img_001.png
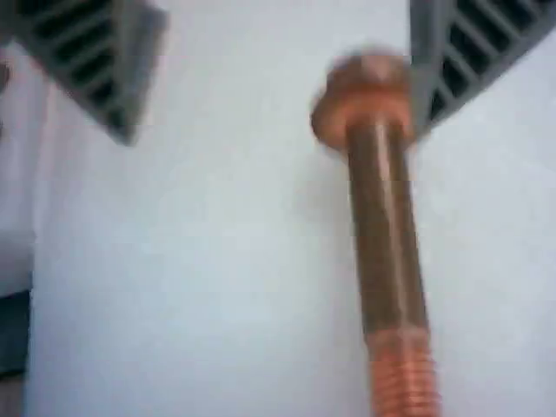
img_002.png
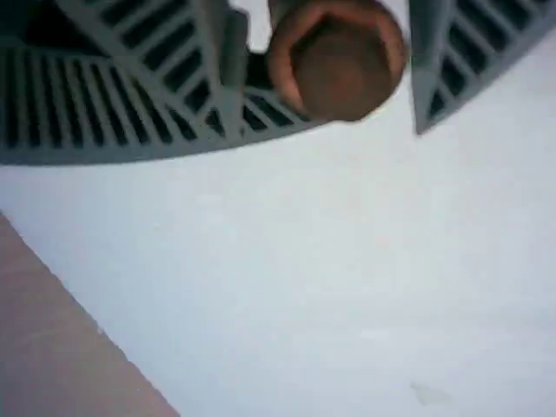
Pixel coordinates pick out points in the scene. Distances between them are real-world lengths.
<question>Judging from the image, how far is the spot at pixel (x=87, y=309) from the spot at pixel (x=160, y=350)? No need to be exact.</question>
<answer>Around 4 centimeters.</answer>
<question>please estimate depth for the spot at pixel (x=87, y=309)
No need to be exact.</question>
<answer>Around 21 centimeters.</answer>
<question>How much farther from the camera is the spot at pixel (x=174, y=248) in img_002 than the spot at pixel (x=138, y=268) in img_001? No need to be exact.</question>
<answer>7 centimeters.</answer>
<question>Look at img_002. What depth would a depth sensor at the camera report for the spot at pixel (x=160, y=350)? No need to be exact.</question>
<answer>Around 21 centimeters.</answer>
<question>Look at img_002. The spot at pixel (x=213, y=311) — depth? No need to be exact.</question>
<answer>Around 23 centimeters.</answer>
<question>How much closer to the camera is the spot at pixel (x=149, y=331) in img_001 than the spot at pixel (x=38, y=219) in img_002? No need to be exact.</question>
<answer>3 centimeters.</answer>
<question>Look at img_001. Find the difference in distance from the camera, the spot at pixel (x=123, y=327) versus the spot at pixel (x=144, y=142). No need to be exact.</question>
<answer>Around 4 centimeters.</answer>
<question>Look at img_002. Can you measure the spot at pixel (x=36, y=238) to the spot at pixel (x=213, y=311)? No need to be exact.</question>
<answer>Around 11 centimeters.</answer>
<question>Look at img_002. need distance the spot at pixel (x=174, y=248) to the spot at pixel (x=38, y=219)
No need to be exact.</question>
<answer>Around 8 centimeters.</answer>
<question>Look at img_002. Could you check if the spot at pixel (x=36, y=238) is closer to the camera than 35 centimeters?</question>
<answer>Yep.</answer>
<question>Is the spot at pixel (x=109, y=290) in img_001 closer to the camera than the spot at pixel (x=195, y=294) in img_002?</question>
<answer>Yep.</answer>
